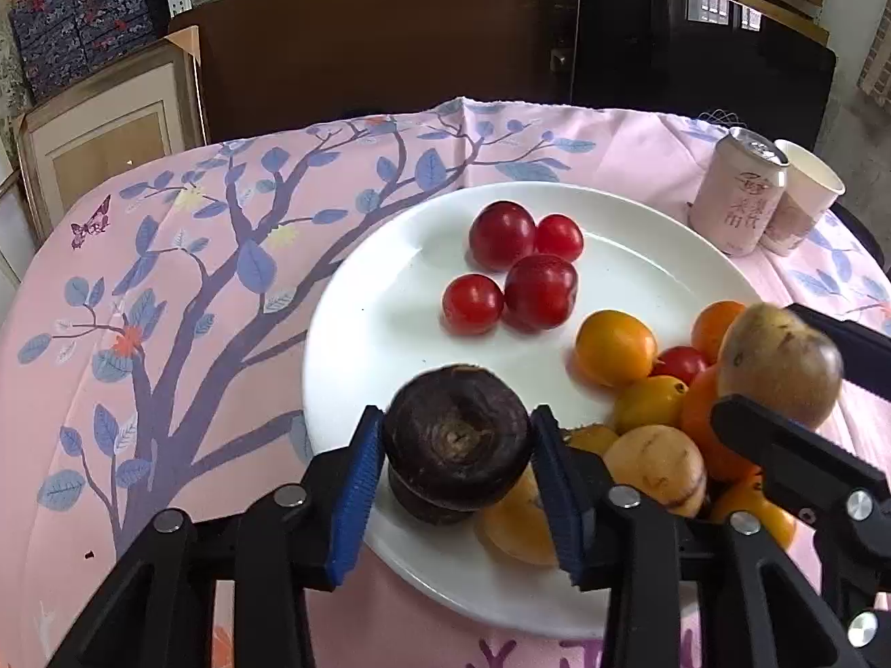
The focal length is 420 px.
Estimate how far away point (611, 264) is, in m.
0.26
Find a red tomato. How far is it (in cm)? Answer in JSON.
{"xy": [501, 233], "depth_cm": 22.7}
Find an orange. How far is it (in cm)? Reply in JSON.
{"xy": [615, 343], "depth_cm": 18.0}
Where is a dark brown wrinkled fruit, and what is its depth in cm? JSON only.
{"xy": [456, 430], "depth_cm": 10.6}
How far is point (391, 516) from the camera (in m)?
0.14
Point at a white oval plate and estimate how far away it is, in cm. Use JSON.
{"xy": [373, 335], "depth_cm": 20.4}
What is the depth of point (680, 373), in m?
0.17
